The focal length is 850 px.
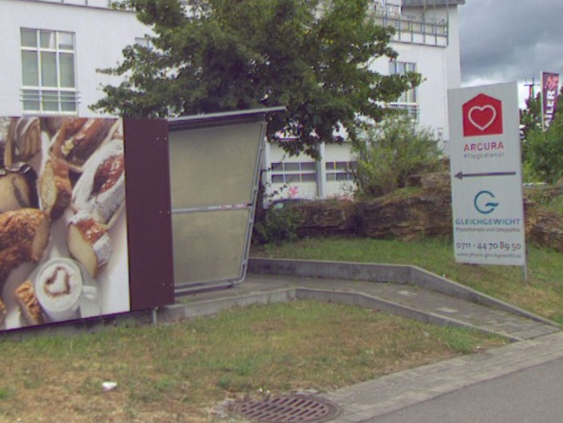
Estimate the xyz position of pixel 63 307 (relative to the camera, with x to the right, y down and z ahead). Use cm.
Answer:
(-226, 96, 863)

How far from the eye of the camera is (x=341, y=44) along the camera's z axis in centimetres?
1454

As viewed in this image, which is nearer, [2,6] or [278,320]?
[278,320]

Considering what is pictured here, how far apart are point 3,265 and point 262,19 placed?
6.82 metres

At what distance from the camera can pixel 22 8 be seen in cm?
2867

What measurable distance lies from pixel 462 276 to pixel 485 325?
214cm

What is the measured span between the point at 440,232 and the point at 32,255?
7876mm

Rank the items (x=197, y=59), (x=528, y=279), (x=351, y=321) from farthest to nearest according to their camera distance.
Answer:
(x=197, y=59) > (x=528, y=279) > (x=351, y=321)

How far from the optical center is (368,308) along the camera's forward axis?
1024cm

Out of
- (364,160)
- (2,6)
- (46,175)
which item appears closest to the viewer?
(46,175)

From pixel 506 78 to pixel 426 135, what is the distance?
6.34 m

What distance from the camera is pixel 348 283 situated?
437 inches

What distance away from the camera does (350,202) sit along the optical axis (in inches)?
632

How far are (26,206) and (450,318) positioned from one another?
15.6 feet

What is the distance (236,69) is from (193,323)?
22.4 feet

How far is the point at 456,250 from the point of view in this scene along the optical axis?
520 inches

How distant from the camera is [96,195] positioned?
894cm

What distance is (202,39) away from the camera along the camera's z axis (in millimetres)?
13312

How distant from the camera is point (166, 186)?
1053 centimetres

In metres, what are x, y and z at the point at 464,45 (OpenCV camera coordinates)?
(10.62, -9.53, 52.98)

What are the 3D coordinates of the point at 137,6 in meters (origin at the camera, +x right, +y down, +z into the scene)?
(-2.52, -3.46, 14.64)

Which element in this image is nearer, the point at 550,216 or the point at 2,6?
the point at 550,216

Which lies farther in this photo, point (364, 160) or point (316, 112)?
point (364, 160)
